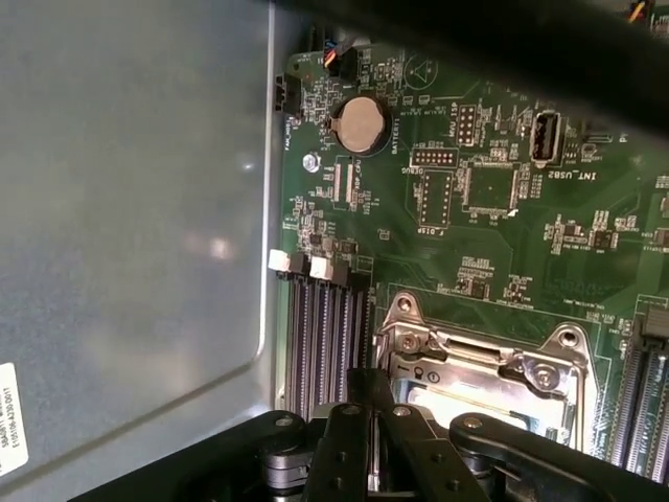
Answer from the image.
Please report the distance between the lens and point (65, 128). about 107 millimetres
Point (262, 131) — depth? about 172 millimetres
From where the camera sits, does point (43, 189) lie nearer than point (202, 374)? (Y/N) Y
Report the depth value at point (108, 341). about 127 millimetres
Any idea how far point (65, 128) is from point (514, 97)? about 131 millimetres
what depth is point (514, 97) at about 129 millimetres
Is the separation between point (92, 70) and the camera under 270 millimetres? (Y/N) Y
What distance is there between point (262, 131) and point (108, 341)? about 99 millimetres
